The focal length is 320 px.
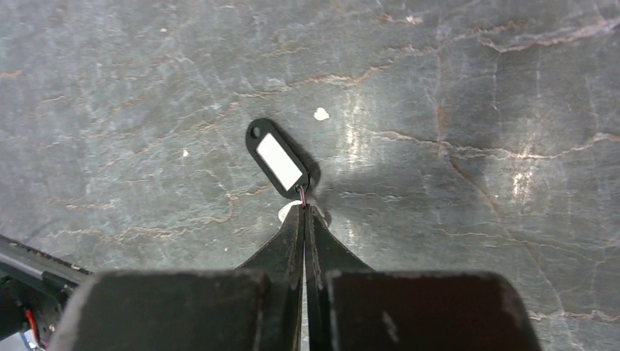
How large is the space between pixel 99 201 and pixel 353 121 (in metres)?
0.231

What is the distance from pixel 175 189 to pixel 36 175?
0.195 metres

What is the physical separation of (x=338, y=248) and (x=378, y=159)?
0.202ft

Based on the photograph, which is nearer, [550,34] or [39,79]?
[550,34]

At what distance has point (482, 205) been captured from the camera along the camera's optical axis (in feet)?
0.420

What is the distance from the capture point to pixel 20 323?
0.354 meters

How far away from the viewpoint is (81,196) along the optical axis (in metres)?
0.272

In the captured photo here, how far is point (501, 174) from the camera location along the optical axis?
122 mm

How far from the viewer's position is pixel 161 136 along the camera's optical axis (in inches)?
8.14

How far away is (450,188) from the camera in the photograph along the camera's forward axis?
0.434ft

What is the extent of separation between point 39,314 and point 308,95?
413 mm

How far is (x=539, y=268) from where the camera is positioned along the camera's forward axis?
0.124m

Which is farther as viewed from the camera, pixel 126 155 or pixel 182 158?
pixel 126 155

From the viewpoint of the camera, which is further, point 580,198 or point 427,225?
point 427,225

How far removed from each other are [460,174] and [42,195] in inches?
14.49

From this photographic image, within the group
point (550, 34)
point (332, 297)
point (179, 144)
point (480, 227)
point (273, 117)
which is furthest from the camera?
point (179, 144)

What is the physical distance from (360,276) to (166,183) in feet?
0.686

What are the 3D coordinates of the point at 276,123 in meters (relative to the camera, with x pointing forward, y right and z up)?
(0.164, -0.017, 0.027)

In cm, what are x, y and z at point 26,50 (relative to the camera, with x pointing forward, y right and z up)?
(25.9, -23.3, 10.4)

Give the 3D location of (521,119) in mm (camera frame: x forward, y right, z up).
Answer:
(116, 79, 21)

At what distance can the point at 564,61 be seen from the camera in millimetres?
106

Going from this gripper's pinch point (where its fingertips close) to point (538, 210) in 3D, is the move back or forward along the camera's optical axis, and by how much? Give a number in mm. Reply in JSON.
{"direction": "back", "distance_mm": 30}

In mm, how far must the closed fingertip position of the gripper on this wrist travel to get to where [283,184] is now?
22

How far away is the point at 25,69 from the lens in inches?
10.48

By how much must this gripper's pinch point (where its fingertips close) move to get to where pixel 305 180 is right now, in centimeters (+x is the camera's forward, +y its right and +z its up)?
(0.7, 0.0, 1.6)

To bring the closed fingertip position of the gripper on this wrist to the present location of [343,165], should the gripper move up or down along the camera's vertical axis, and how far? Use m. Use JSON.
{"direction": "up", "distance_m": 0.023}

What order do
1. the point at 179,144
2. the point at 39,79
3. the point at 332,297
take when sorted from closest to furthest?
the point at 332,297 → the point at 179,144 → the point at 39,79
